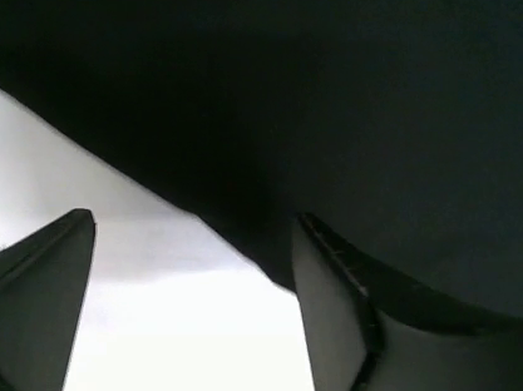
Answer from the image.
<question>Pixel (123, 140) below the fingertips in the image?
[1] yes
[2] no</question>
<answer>2</answer>
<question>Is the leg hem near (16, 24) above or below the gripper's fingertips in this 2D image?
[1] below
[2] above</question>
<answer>2</answer>
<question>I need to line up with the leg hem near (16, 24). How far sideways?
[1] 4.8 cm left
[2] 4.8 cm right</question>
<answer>1</answer>
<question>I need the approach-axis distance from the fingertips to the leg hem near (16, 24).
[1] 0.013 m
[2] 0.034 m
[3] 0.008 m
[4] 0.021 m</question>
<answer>2</answer>
